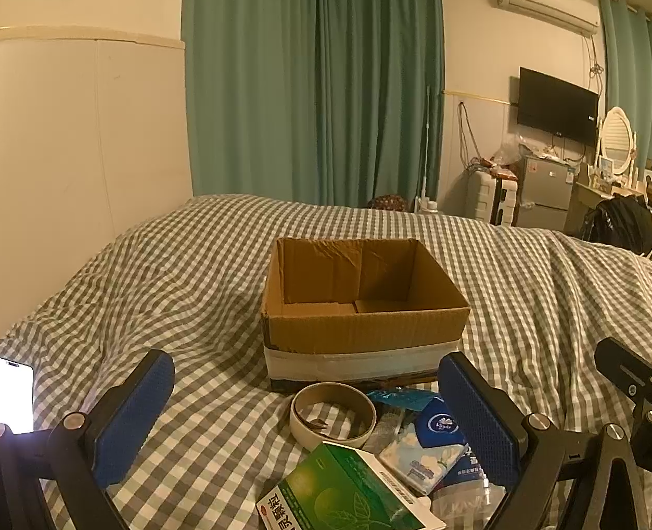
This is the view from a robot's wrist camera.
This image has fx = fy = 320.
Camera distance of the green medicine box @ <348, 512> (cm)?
Roughly 14.8 centimeters.

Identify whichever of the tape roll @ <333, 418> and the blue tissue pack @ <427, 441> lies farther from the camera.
It would be the tape roll.

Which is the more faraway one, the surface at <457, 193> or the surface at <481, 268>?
The surface at <457, 193> is the farther one.

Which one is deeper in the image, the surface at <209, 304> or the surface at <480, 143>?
That would be the surface at <480, 143>.

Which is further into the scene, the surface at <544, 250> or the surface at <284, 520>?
I think the surface at <544, 250>.

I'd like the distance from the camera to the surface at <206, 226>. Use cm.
It's 61.5 centimeters away.

